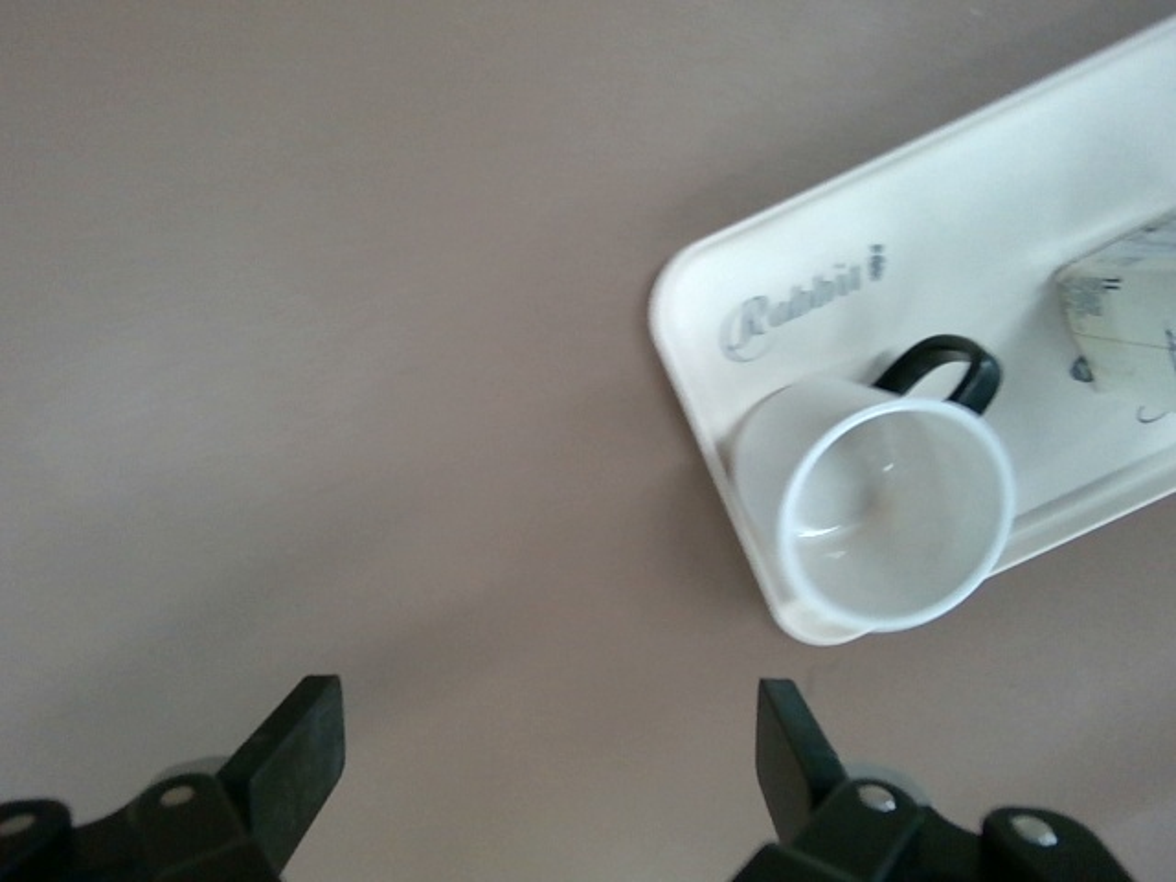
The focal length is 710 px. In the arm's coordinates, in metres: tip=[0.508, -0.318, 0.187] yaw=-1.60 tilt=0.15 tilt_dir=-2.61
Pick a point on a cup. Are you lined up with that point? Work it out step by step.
Cup: pixel (875, 487)
Where the gripper would land: (541, 492)
Gap right in the picture ≈ 0.169 m
Gap up in the picture ≈ -0.004 m
Picture right, in the arm's axes = (cos(yaw), sin(yaw)) = (cos(-1.60), sin(-1.60)) = (-0.029, -1.000)
Picture up, in the arm's axes = (-sin(yaw), cos(yaw)) = (1.000, -0.029)
Move = gap right × picture right + gap up × picture up = 0.169 × (-0.029, -1.000) + (-0.004) × (1.000, -0.029) = (-0.009, -0.169) m
New position = tip + move = (0.508, -0.318) + (-0.009, -0.169) = (0.499, -0.487) m
Length of the move = √((-0.009)² + (-0.169)²) = 0.169 m
Lined up (within 0.02 m)? 0.169 ≥ 0.02, so no
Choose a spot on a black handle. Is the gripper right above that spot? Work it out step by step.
Black handle: pixel (941, 350)
Where the gripper would land: (541, 492)
Gap right in the picture ≈ 0.185 m
Gap up in the picture ≈ 0.067 m
Picture right, in the arm's axes = (cos(yaw), sin(yaw)) = (cos(-1.60), sin(-1.60)) = (-0.029, -1.000)
Picture up, in the arm's axes = (-sin(yaw), cos(yaw)) = (1.000, -0.029)
Move = gap right × picture right + gap up × picture up = 0.185 × (-0.029, -1.000) + 0.067 × (1.000, -0.029) = (0.062, -0.187) m
New position = tip + move = (0.508, -0.318) + (0.062, -0.187) = (0.570, -0.505) m
Length of the move = √(0.062² + (-0.187)²) = 0.197 m
Lined up (within 0.02 m)? 0.197 ≥ 0.02, so no
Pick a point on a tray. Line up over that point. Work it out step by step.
Tray: pixel (945, 237)
Where the gripper would land: (541, 492)
Gap right in the picture ≈ 0.197 m
Gap up in the picture ≈ 0.118 m
Picture right, in the arm's axes = (cos(yaw), sin(yaw)) = (cos(-1.60), sin(-1.60)) = (-0.029, -1.000)
Picture up, in the arm's axes = (-sin(yaw), cos(yaw)) = (1.000, -0.029)
Move = gap right × picture right + gap up × picture up = 0.197 × (-0.029, -1.000) + 0.118 × (1.000, -0.029) = (0.112, -0.200) m
New position = tip + move = (0.508, -0.318) + (0.112, -0.200) = (0.620, -0.518) m
Length of the move = √(0.112² + (-0.200)²) = 0.229 m
Lined up before the move (within 0.02 m)? 0.229 ≥ 0.02, so no
